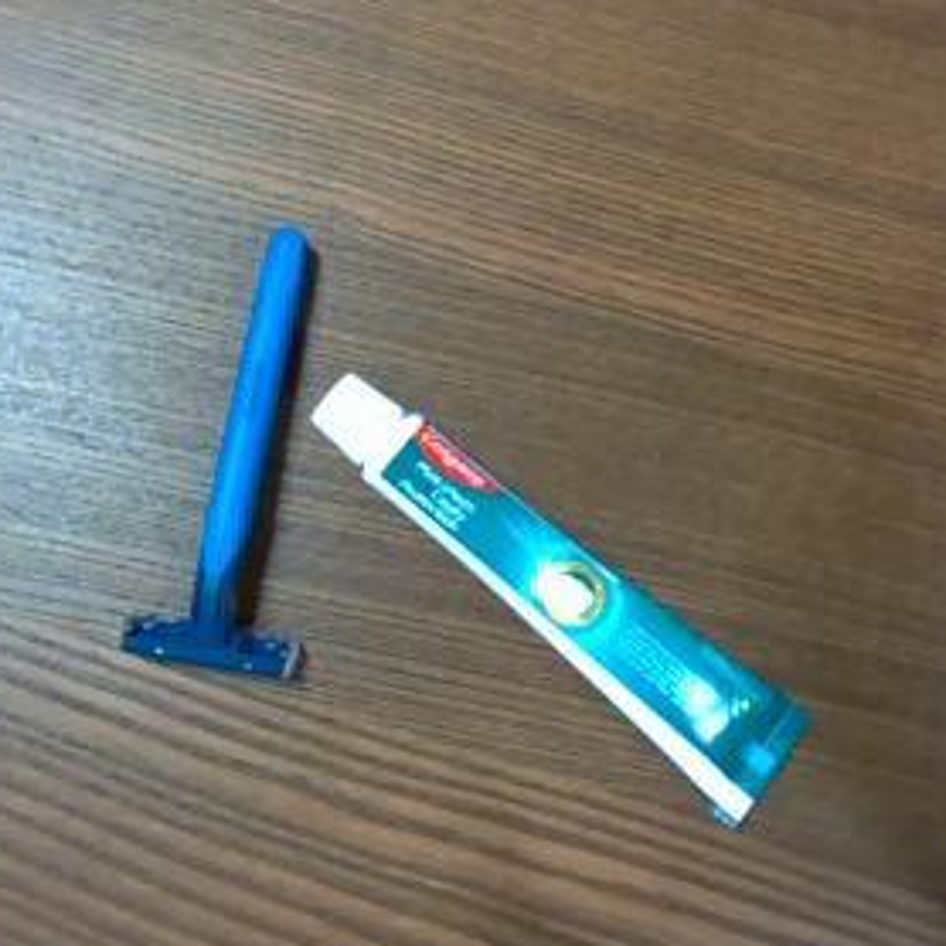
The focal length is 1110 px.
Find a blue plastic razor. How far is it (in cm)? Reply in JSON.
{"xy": [205, 638], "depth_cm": 26.7}
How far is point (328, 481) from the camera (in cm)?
28.5
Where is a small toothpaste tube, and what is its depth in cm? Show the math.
Location: (702, 706)
Endpoints: (355, 374), (774, 773)
Apparent size = sqrt((774 - 355)**2 + (773 - 374)**2) = 579 px
True size ~ 14.2 cm
Depth = focal length * true size / apparent size = 1110 * 14.2 / 579 = 27.2 cm
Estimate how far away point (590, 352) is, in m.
0.29
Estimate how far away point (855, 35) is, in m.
0.31
